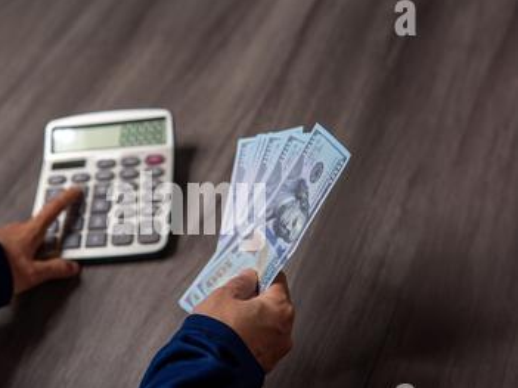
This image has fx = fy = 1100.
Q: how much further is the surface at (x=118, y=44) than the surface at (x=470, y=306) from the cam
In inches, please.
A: 11.0
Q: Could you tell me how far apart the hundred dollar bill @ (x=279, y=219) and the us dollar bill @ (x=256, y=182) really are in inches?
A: 2.3
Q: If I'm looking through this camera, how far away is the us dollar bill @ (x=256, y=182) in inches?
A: 33.5
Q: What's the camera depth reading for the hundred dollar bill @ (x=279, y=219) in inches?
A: 31.6
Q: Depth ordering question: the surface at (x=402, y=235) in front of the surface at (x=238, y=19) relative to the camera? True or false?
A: True.
